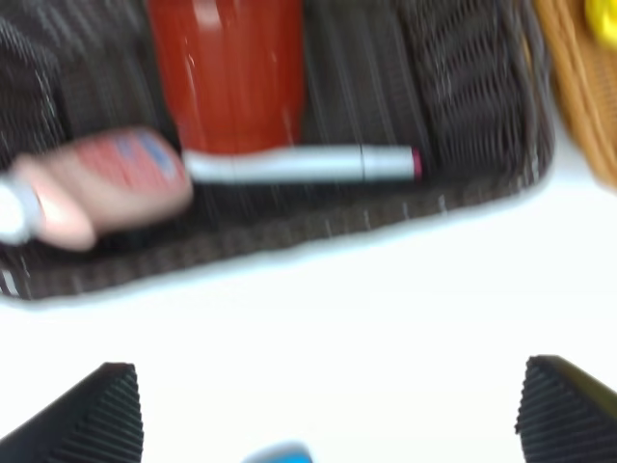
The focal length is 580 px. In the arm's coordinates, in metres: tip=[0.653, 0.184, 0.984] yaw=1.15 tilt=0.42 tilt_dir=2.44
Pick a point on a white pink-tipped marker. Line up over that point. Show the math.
White pink-tipped marker: at (300, 164)
Spot straight below the gripper: (268, 283)
Error right in the image ≈ 0.018 m
Error up in the image ≈ 0.074 m
Image right, in the arm's axes = (cos(yaw), sin(yaw)) = (cos(1.15), sin(1.15)) = (0.408, 0.913)
Image up, in the arm's axes = (-sin(yaw), cos(yaw)) = (-0.913, 0.408)
Move = error right * image right + error up * image up = 0.018 * (0.408, 0.913) + 0.074 * (-0.913, 0.408) = (-0.060, 0.047) m
Goal = tip + move = (0.653, 0.184) + (-0.060, 0.047) = (0.593, 0.231) m
Distance to move = sqrt((-0.060)^2 + 0.047^2) = 0.076 m
Lined up already (within 0.02 m)? 0.076 >= 0.02, so no
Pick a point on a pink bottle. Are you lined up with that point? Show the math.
Pink bottle: at (97, 188)
Spot straight below the gripper: (268, 283)
Error right in the image ≈ -0.089 m
Error up in the image ≈ 0.054 m
Image right, in the arm's axes = (cos(yaw), sin(yaw)) = (cos(1.15), sin(1.15)) = (0.408, 0.913)
Image up, in the arm's axes = (-sin(yaw), cos(yaw)) = (-0.913, 0.408)
Move = error right * image right + error up * image up = -0.089 * (0.408, 0.913) + 0.054 * (-0.913, 0.408) = (-0.086, -0.059) m
Goal = tip + move = (0.653, 0.184) + (-0.086, -0.059) = (0.567, 0.125) m
Distance to move = sqrt((-0.086)^2 + (-0.059)^2) = 0.104 m
Lined up (within 0.02 m)? 0.104 >= 0.02, so no
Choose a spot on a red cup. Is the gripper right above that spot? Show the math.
Red cup: at (227, 72)
Spot straight below the gripper: (268, 283)
Error right in the image ≈ -0.024 m
Error up in the image ≈ 0.113 m
Image right, in the arm's axes = (cos(yaw), sin(yaw)) = (cos(1.15), sin(1.15)) = (0.408, 0.913)
Image up, in the arm's axes = (-sin(yaw), cos(yaw)) = (-0.913, 0.408)
Move = error right * image right + error up * image up = -0.024 * (0.408, 0.913) + 0.113 * (-0.913, 0.408) = (-0.113, 0.024) m
Goal = tip + move = (0.653, 0.184) + (-0.113, 0.024) = (0.540, 0.208) m
Distance to move = sqrt((-0.113)^2 + 0.024^2) = 0.116 m
Lined up (within 0.02 m)? 0.116 >= 0.02, so no
